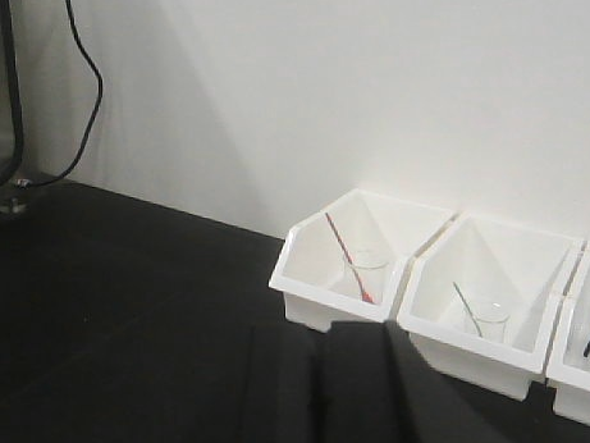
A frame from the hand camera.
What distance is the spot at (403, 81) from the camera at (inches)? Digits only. 31.9
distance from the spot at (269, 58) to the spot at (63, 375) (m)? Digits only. 0.501
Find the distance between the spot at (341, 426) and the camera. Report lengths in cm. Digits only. 9.0
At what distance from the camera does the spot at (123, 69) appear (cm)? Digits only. 105.1
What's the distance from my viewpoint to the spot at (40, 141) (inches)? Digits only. 48.5
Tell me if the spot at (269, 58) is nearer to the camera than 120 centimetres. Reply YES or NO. YES.
